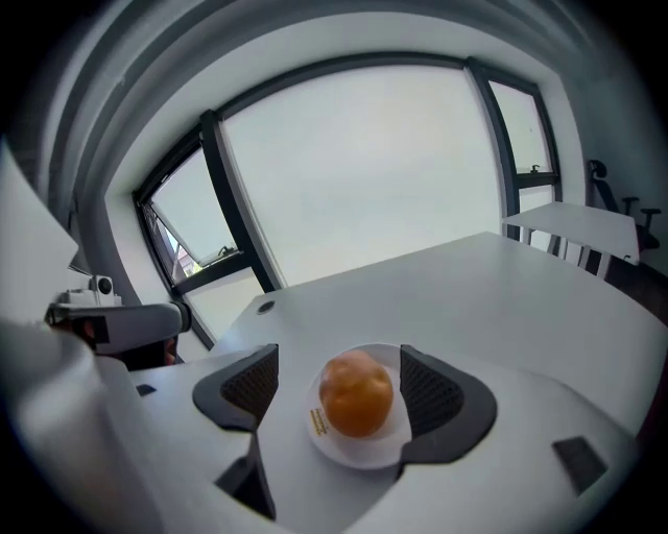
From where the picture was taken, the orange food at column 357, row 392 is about 11.5 cm away.
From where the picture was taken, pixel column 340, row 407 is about 11.0 cm away.
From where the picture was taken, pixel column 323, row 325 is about 30.1 cm away.
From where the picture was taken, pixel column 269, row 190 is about 76.6 cm away.
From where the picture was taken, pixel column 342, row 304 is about 35.1 cm away.
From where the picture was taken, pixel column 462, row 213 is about 78.8 cm away.
